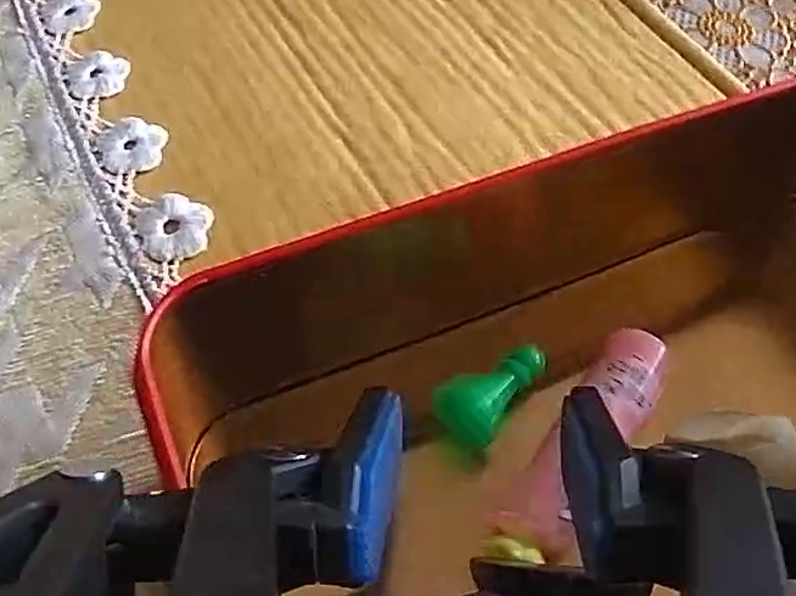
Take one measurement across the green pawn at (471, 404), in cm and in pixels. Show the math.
True size ≈ 2.4 cm
Endpoints: (448, 438), (509, 351)
Size in the image = √((509 − 448)² + (438 − 351)²) = 106 px
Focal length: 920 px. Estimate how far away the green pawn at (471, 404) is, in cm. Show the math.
Distance = focal length × true size / size in the image = 920 × 2.4 / 106 = 20.8 cm
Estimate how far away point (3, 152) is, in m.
0.24
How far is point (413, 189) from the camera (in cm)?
24.7
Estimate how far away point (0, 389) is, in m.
0.20
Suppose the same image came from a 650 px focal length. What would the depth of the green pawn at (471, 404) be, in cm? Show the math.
Distance = focal length × true size / size in the image = 650 × 2.4 / 106 = 14.7 cm
